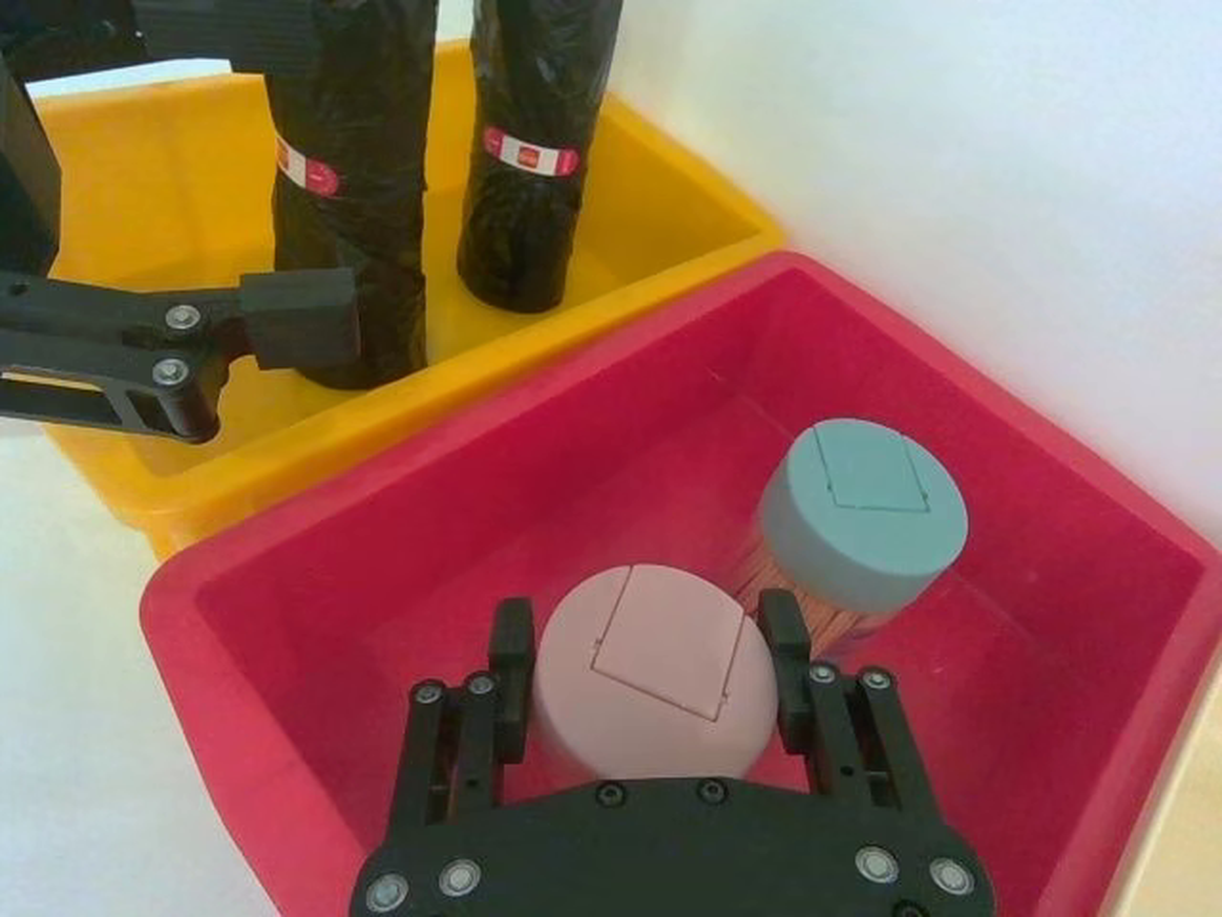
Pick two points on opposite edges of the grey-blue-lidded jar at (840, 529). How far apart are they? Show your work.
True size ~ 4.4 cm
Edges: (769, 484), (928, 586)
Apparent size = sqrt((928 - 769)**2 + (586 - 484)**2) = 189 px
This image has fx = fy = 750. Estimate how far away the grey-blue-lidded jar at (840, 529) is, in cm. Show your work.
Depth = focal length * true size / apparent size = 750 * 4.4 / 189 = 17.5 cm
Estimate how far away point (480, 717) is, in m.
0.13
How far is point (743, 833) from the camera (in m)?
0.10
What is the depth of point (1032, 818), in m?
0.18
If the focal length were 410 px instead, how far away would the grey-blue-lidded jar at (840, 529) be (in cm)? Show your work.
Depth = focal length * true size / apparent size = 410 * 4.4 / 189 = 9.5 cm
